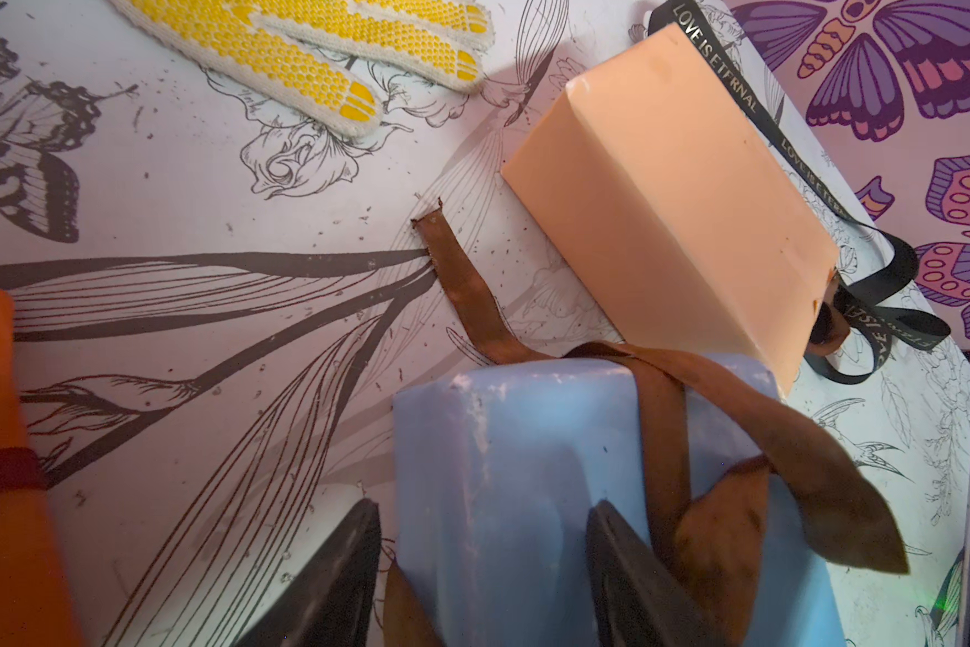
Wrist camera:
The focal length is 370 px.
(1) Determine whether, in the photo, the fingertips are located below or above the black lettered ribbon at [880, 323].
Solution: Below.
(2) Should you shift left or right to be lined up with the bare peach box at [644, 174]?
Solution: right
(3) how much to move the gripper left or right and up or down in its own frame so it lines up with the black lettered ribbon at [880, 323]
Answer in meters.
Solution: right 0.31 / down 0.05
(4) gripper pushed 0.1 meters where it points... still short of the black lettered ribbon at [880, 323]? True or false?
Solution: True.
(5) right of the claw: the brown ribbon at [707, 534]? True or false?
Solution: True.
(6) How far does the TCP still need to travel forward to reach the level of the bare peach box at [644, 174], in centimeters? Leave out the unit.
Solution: 11
